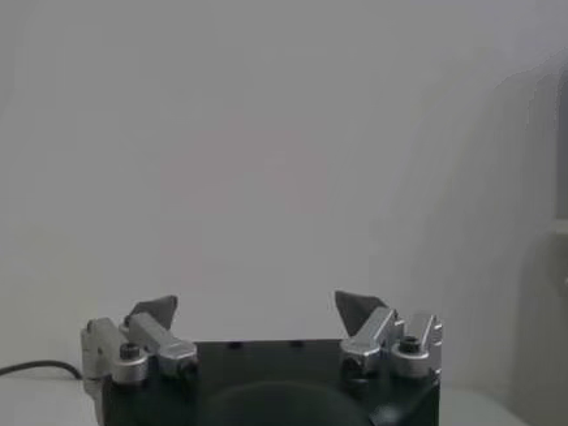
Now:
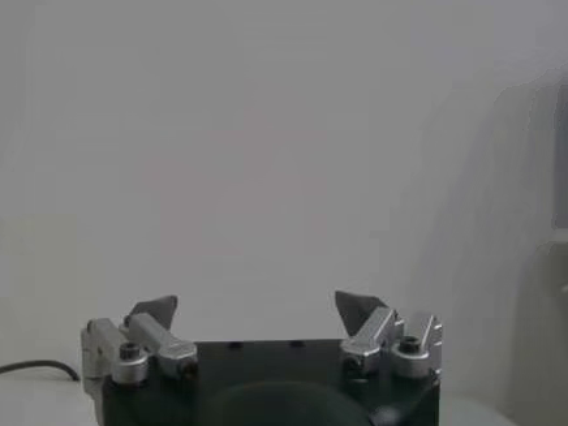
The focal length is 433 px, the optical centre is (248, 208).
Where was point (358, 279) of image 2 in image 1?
[359, 274]
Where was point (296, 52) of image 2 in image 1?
[292, 47]
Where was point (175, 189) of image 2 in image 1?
[173, 188]
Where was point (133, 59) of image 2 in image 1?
[128, 57]
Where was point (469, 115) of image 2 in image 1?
[469, 106]
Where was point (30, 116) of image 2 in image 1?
[26, 118]
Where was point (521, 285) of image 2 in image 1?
[523, 277]
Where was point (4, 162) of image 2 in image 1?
[2, 164]
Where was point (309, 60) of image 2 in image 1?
[305, 54]
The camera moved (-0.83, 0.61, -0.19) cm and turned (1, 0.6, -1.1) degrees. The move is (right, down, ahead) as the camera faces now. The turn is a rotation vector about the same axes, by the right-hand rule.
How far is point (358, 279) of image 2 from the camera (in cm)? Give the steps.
Match in image 1: (359, 274)
Lens distortion: small
With the camera's turn undone = (359, 274) rotated by (-1, -0.6, 1.1) degrees = (353, 284)
Parallax in x = 353 − 358 = -5 px, too small to triangulate
Depth ≈ 57.6 cm
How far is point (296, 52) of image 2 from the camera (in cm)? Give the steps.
Match in image 1: (292, 47)
Lens distortion: small
With the camera's turn undone = (292, 47) rotated by (-1, -0.6, 1.1) degrees = (290, 57)
Parallax in x = 290 − 296 = -6 px, too small to triangulate
Depth ≈ 57.2 cm
